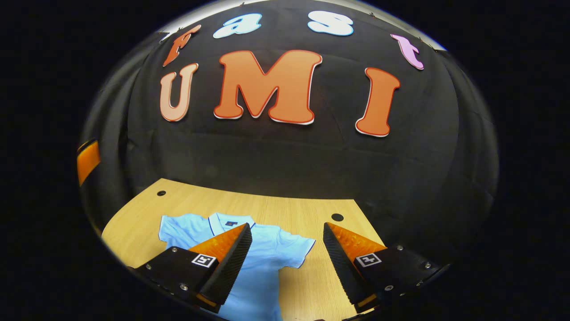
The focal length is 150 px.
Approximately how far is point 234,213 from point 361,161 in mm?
538

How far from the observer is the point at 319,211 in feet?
1.75

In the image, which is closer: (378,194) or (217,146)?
(217,146)

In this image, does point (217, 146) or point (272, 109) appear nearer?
point (272, 109)

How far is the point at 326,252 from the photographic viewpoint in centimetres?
32.5

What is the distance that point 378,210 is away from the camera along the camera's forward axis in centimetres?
57.9

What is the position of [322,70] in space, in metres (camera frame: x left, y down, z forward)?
(-0.120, -0.348, 0.364)

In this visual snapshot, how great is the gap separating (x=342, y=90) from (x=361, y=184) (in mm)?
445

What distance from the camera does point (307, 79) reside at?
0.38m

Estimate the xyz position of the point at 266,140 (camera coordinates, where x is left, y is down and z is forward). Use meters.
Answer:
(0.067, -0.094, 0.492)

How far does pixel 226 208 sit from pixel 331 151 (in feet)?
1.54

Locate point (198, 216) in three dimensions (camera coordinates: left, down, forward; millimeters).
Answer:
(307, 209, 407)

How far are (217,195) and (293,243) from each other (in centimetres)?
40.9

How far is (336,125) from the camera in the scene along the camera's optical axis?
45.0 cm

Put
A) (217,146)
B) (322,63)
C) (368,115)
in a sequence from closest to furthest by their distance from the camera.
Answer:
(322,63) → (368,115) → (217,146)

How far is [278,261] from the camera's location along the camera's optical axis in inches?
11.51

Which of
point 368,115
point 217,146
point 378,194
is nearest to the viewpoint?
point 368,115

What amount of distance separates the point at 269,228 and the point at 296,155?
30.4 centimetres

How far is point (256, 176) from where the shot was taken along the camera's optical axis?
573mm

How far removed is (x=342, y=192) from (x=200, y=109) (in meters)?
0.71

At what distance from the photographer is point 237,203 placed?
1.775 ft

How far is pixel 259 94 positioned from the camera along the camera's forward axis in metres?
0.41

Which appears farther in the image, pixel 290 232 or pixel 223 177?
pixel 223 177
